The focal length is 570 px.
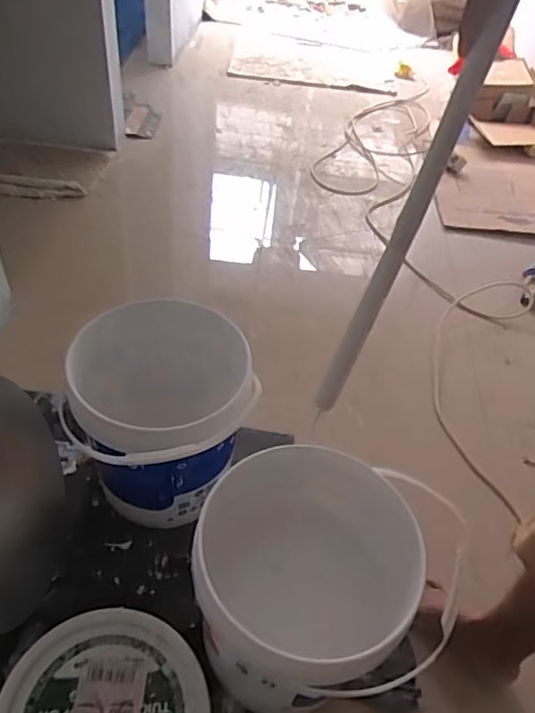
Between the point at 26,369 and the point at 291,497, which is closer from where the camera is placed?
the point at 291,497

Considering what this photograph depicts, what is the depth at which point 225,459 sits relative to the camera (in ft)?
3.295

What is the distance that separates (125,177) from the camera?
1962 millimetres

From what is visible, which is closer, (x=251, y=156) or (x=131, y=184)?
(x=131, y=184)

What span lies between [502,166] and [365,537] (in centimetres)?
181.3

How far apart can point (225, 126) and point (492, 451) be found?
75.77 inches

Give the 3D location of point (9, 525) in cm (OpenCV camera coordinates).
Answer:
(-45.6, 30.0, 100.6)

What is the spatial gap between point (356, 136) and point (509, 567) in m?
1.785

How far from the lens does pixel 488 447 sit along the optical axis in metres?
1.294

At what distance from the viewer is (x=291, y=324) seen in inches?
82.98

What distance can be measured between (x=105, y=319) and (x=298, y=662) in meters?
0.616

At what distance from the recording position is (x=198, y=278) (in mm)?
2013

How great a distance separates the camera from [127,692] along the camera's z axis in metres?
0.842

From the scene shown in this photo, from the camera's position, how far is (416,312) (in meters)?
1.541

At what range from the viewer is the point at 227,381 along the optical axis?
1.157 m

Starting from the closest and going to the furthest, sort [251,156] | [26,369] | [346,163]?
[26,369] < [346,163] < [251,156]

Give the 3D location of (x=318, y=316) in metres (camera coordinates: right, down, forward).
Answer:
(0.189, -0.148, 2.122)

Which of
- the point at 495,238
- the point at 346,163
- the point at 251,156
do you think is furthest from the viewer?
the point at 251,156

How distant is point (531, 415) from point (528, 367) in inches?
6.65

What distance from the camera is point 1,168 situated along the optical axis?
1.807 metres

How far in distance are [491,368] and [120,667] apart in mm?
1105

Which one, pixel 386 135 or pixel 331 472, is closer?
pixel 331 472

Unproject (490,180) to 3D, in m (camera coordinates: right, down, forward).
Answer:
(0.828, -0.656, 2.112)
